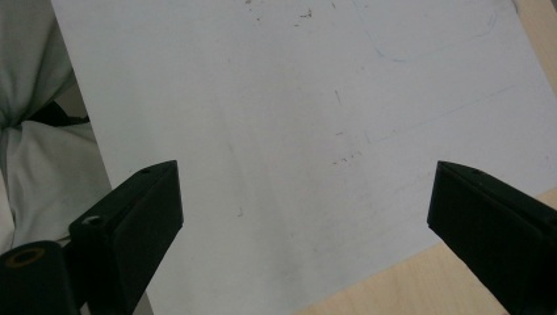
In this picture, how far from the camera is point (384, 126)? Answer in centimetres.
30.7cm.
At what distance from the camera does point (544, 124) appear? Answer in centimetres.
33.7cm.
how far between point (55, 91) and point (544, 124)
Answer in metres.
0.685m.
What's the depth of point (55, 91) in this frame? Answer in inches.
17.8in.
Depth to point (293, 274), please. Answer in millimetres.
272mm.
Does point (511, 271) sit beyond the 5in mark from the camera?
No.
